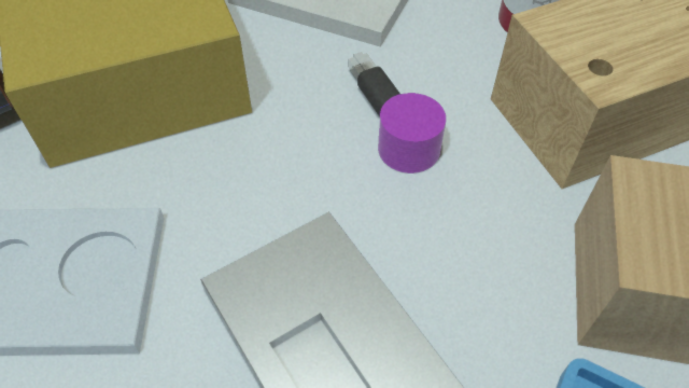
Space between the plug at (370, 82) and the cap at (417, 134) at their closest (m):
0.004 m
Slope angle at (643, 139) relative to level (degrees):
90 deg
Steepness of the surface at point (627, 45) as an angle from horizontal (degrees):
0 deg
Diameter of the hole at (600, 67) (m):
0.011 m
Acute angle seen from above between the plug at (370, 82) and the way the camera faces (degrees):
26 deg
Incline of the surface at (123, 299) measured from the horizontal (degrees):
0 deg
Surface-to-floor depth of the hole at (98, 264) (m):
0.004 m
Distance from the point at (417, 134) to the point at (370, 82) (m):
0.054 m
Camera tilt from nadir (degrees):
36 deg
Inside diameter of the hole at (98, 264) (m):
0.034 m
